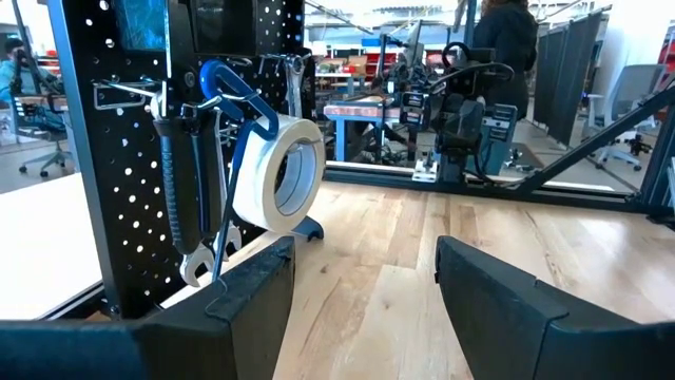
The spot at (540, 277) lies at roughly 43 cm from the camera.
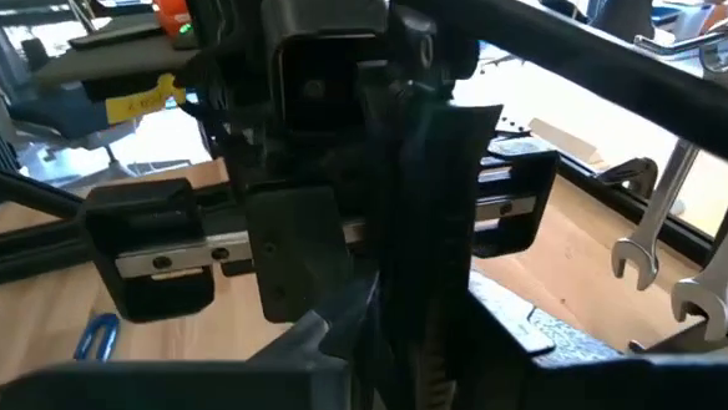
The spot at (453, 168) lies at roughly 7 cm from the camera.
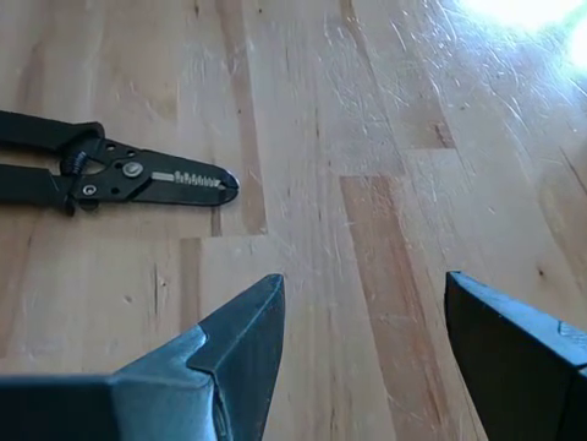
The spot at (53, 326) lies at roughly 17 cm from the camera.
